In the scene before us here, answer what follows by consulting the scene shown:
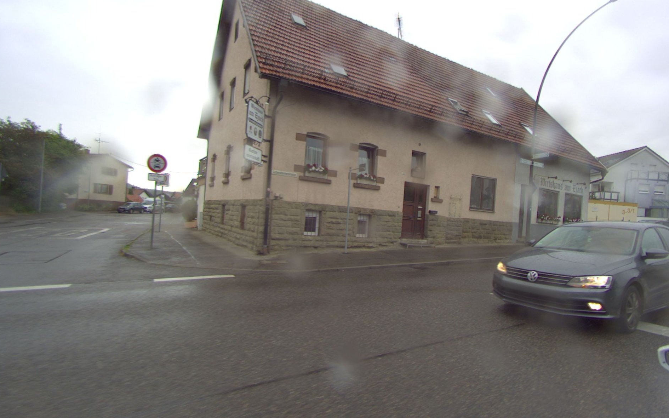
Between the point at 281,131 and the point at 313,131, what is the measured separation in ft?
4.12

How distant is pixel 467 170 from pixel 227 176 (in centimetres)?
1052

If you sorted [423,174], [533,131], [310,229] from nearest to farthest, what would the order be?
[310,229] < [423,174] < [533,131]

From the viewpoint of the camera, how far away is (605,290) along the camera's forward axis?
4.37 meters

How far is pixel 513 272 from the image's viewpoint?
5.23 m

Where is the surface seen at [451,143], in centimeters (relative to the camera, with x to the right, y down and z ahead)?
(508, -276, 1513)

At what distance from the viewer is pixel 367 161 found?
522 inches

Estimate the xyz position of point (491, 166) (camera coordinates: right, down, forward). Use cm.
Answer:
(745, -192, 1648)

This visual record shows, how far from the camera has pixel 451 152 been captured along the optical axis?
15.1 meters

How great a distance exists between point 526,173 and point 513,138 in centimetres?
263

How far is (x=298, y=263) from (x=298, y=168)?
10.8 feet

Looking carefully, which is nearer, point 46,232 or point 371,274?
point 371,274

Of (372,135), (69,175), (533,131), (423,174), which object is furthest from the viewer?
(69,175)

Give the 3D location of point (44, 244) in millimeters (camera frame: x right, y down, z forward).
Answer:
(-10069, 1190, 12162)

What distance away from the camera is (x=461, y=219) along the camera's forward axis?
50.9 ft

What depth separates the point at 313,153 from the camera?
12.1 m

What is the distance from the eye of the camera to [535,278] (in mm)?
4868

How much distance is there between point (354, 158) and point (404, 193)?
16.1 ft

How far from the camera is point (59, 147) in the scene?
106ft

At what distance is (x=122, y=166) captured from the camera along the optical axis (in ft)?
175

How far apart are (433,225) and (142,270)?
428 inches

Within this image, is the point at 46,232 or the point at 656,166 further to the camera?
the point at 656,166

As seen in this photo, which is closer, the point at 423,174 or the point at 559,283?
the point at 559,283
